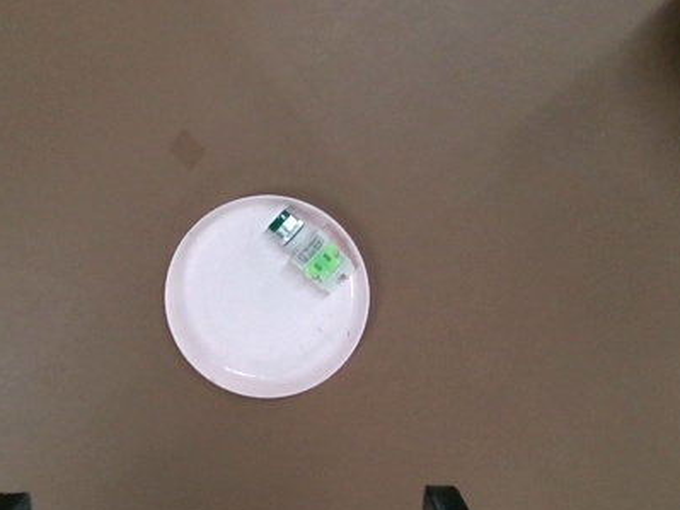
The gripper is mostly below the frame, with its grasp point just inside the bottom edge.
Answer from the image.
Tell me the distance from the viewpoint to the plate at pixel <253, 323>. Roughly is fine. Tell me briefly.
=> About 61cm from the camera.
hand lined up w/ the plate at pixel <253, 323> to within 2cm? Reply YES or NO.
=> NO.
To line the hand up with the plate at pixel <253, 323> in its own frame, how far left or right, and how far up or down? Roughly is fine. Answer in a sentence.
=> The gripper should go 1cm to the left and 4cm down.
